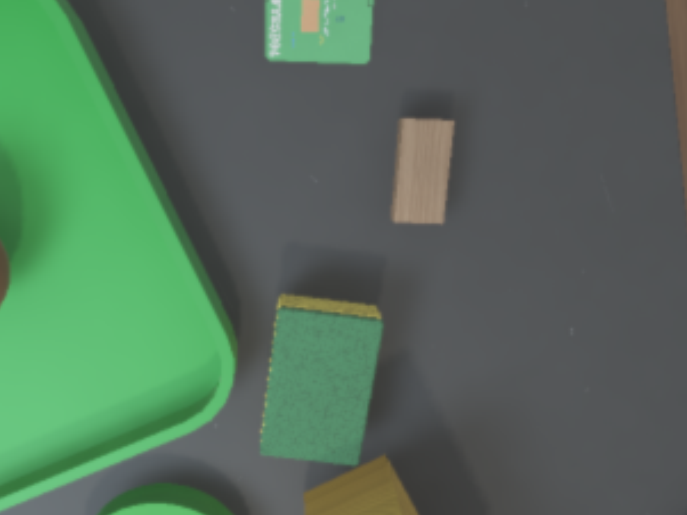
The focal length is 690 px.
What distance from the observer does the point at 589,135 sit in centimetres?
39.5

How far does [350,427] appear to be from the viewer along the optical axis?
0.38 meters

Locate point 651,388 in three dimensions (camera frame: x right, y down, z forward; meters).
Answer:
(0.186, 0.082, 0.427)

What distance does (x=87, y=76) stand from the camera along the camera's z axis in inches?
13.56

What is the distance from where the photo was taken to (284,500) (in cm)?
42.5

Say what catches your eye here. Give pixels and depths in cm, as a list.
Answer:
- sponge (320,379): 37.7 cm
- block (421,169): 37.7 cm

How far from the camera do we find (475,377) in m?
0.42

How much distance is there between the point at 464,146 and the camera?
391 mm

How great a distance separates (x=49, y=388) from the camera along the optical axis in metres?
0.40

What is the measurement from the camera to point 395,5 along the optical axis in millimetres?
375
